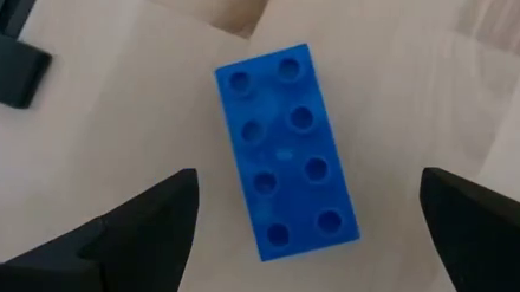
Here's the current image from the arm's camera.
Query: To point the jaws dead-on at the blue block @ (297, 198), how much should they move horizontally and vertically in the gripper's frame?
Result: Pointing the fingers straight at the blue block calls for a shift of 0.2 centimeters to the left and 1.1 centimeters down.
